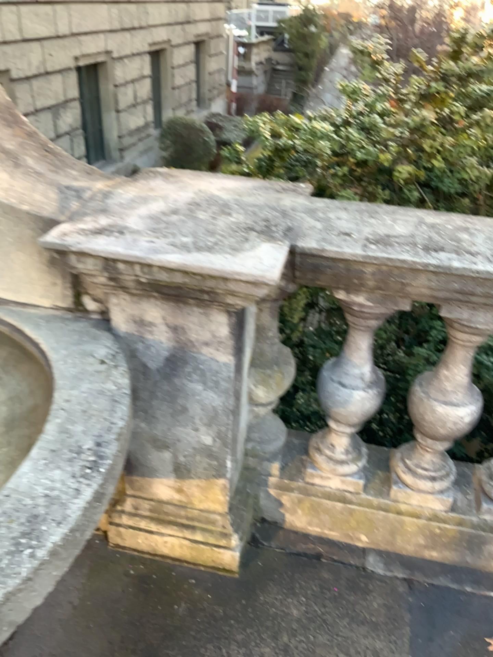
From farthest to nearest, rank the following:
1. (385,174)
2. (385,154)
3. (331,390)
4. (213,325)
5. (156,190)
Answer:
(385,174), (385,154), (331,390), (156,190), (213,325)

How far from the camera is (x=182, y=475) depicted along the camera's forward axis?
5.27 ft

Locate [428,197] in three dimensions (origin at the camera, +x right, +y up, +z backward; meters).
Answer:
(0.73, 0.49, -2.18)

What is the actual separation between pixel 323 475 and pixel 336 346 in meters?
0.79

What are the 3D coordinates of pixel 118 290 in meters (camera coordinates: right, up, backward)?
(-0.30, 0.07, -1.30)

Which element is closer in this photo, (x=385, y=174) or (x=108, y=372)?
(x=108, y=372)

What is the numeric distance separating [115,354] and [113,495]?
637 millimetres

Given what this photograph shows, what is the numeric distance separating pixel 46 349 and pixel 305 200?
80 cm

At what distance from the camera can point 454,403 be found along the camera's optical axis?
5.03 feet

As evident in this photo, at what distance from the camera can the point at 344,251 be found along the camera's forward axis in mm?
1258

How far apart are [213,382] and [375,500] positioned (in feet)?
2.36

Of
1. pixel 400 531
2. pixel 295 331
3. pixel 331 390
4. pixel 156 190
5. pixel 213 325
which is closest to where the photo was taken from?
pixel 213 325

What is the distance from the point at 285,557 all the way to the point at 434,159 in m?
1.48

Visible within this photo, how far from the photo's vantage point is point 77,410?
1.11 meters

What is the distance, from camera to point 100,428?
107 centimetres

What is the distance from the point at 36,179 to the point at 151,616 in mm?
1249

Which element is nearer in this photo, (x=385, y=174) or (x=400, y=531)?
(x=400, y=531)

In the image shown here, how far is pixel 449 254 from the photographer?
123 cm

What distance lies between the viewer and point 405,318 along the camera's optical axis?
257 cm

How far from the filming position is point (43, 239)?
1.26 meters

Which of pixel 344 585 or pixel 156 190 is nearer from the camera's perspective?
pixel 156 190

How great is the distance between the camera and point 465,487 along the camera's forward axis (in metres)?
1.70

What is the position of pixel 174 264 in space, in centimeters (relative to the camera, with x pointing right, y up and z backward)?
(-15, 12, -114)
